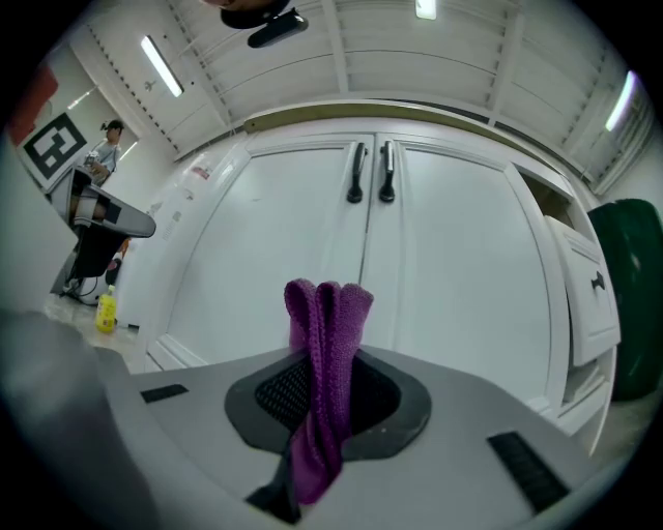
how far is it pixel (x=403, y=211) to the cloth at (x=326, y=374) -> About 16.3 cm apart.
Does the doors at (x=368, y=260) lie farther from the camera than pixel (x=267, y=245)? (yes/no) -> No
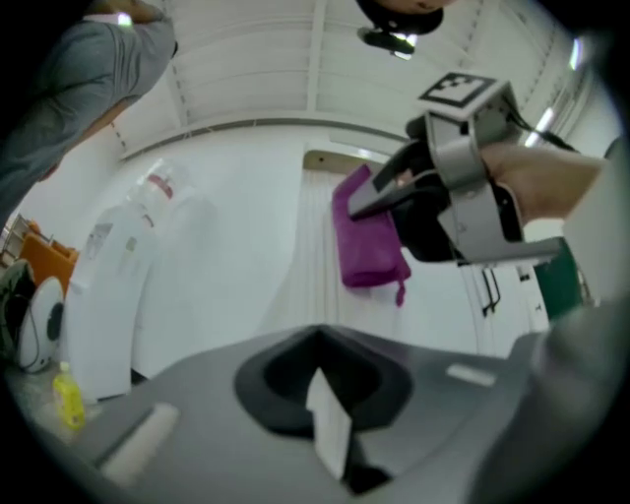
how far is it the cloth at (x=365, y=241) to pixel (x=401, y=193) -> About 5.6 cm apart.
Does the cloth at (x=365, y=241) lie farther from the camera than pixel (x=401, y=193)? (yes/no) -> Yes
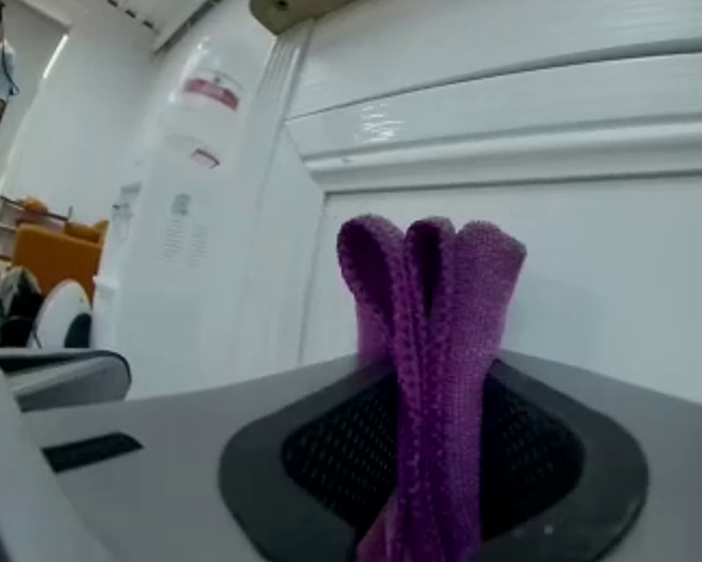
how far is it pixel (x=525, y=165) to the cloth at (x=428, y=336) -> About 6.9 cm apart.
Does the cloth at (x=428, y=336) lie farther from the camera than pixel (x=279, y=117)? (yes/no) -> No
